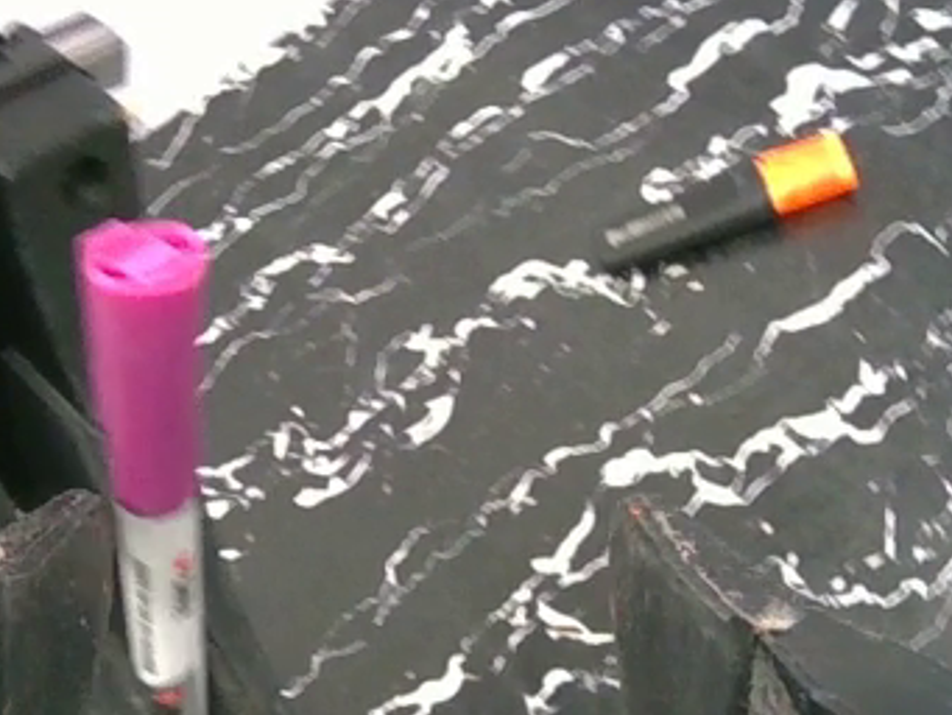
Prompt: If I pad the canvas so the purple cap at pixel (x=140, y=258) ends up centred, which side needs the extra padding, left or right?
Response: left

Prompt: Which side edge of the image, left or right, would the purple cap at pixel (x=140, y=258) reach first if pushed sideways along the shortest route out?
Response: left

